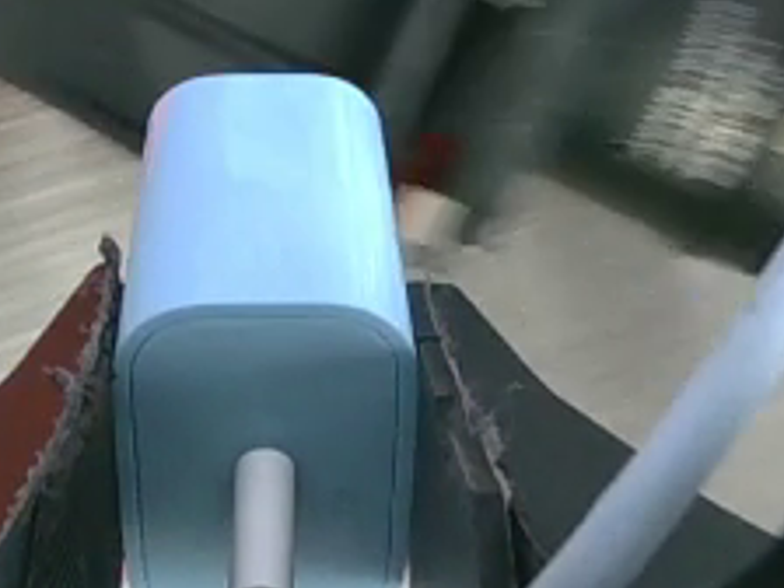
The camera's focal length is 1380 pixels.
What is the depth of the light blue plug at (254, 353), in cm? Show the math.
Physical size: about 2.6 cm
Endpoints: (117, 353), (414, 353)
Apparent size = 414 - 117 = 297 px
Depth = focal length * physical size / apparent size = 1380 * 2.6 / 297 = 12.1 cm
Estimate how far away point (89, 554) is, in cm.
9.9
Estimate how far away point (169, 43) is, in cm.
22.9
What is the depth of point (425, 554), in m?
0.112
